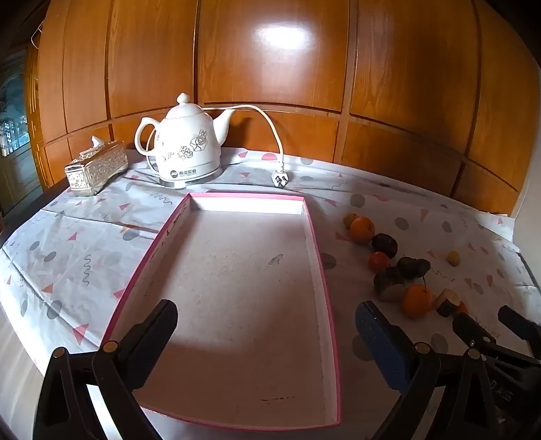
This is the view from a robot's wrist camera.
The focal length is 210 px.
From the viewpoint of this shot, is the surface at column 319, row 283 under 40 centimetres away? Yes.
Going by depth from the camera, is the surface at column 357, row 90 the nearer one relative to the surface at column 300, row 210? No.
camera-to-surface at column 368, row 123 minus camera-to-surface at column 172, row 192 (centimetres)? Say it as you would aloud. Six centimetres.
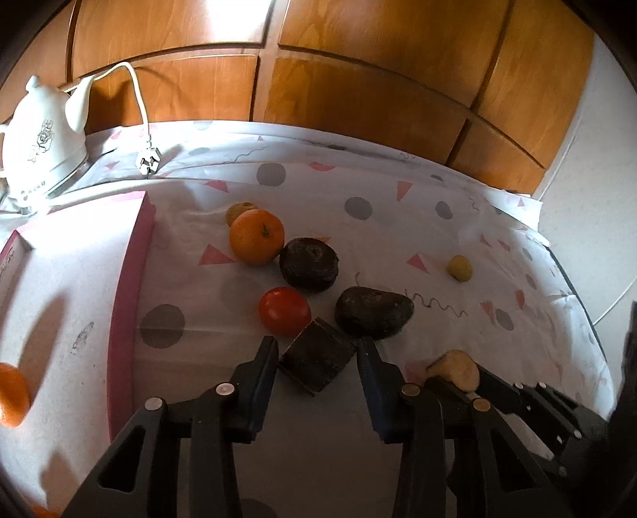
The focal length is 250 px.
From the viewpoint of this shot, is the surface at column 317, row 371 under 20 centimetres away? Yes.
Going by depth from the camera, is the surface at column 444, row 104 the nearer one relative to the surface at column 120, row 391? No.
camera-to-surface at column 381, row 164 minus camera-to-surface at column 133, row 238 (centimetres)? Say it as you would aloud. Twenty-two centimetres.
